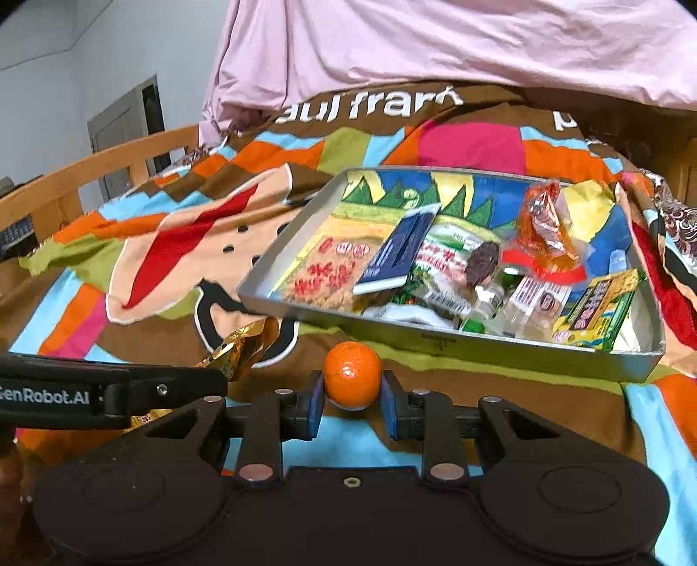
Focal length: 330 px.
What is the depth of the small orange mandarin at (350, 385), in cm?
14.3
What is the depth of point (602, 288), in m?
0.20
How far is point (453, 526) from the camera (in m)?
0.04
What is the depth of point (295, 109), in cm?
50.7
